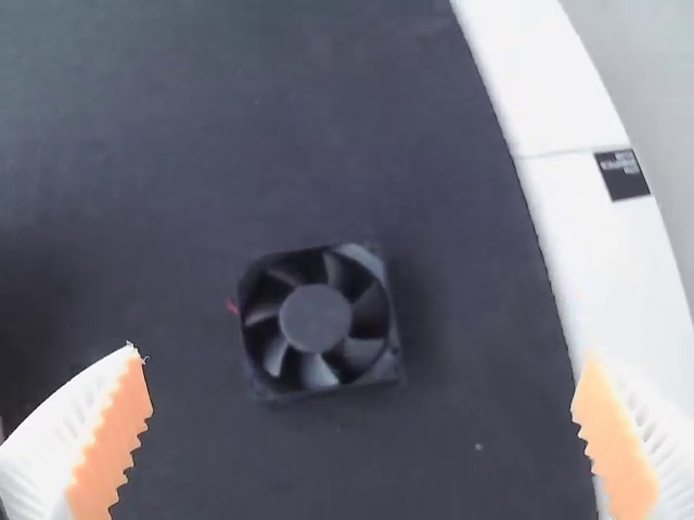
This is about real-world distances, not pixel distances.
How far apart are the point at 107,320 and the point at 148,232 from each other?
6.8cm

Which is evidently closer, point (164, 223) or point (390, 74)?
point (164, 223)

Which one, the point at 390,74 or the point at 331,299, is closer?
the point at 331,299

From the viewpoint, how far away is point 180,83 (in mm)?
434

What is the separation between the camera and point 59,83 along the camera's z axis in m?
0.427

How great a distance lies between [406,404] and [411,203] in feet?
0.460

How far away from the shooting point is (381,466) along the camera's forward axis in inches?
14.20

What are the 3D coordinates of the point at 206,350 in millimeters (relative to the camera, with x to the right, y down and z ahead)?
(-95, 50, 373)

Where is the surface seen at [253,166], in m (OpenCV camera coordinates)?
(-0.072, -0.076, 0.415)

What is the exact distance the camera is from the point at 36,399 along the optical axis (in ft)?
1.143

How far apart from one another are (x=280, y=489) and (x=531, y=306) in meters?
0.210

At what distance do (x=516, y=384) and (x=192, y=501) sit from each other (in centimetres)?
22.7

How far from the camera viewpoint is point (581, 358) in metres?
0.394

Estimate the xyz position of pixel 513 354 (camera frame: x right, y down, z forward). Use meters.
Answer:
(0.107, 0.055, 0.390)

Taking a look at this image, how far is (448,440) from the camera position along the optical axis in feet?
1.211

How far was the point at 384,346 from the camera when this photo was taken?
0.356 m

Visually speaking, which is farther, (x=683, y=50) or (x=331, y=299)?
(x=683, y=50)

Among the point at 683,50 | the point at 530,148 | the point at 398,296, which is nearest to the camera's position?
the point at 398,296

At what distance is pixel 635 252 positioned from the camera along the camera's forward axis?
16.80 inches

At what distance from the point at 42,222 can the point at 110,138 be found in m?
0.084

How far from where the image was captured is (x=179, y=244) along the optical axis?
1.287ft

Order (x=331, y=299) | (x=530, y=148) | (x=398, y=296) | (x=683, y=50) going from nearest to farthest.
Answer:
1. (x=331, y=299)
2. (x=398, y=296)
3. (x=530, y=148)
4. (x=683, y=50)

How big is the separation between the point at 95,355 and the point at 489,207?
295mm
